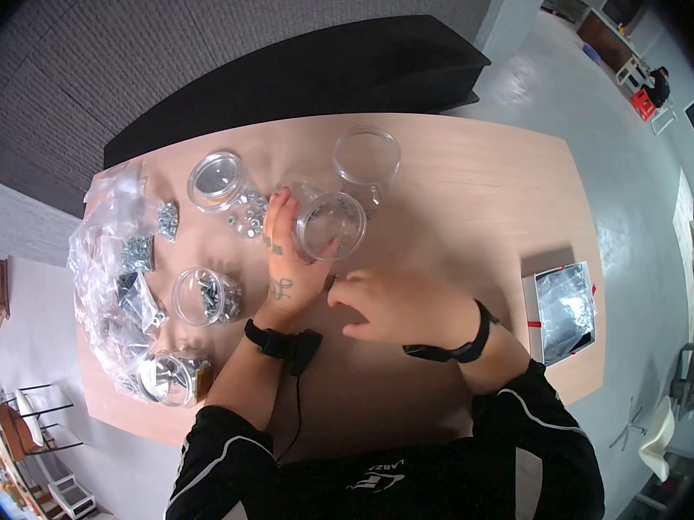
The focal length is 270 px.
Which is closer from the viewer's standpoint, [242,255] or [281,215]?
[281,215]

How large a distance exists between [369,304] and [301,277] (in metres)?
0.114

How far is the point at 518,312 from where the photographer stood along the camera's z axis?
0.413 m

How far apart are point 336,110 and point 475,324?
1.018m

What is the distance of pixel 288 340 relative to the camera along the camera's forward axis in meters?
0.356

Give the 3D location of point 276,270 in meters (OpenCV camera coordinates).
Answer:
(-0.091, 0.014, 0.336)

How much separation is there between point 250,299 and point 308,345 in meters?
0.128

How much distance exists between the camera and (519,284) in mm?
425

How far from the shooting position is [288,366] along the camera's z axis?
0.368 meters

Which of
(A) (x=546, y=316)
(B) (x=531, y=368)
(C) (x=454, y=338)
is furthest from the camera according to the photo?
(A) (x=546, y=316)

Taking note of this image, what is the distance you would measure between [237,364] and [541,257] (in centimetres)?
57.1

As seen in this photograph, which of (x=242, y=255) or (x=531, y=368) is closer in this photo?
(x=531, y=368)

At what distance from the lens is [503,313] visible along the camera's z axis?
1.364 feet

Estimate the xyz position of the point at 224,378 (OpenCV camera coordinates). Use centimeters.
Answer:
(-17.0, 16.6, 31.9)

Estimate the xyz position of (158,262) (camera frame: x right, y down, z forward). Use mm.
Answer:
(-362, 2, 423)

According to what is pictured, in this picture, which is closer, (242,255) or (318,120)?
(242,255)

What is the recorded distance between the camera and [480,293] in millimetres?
426

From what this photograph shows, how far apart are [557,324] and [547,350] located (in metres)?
0.056

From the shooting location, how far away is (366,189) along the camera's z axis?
44.6 centimetres

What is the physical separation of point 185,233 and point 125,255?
14.9 cm

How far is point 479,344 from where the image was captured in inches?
9.71

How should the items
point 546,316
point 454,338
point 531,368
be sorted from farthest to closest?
point 546,316
point 531,368
point 454,338

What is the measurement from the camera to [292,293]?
34.6cm
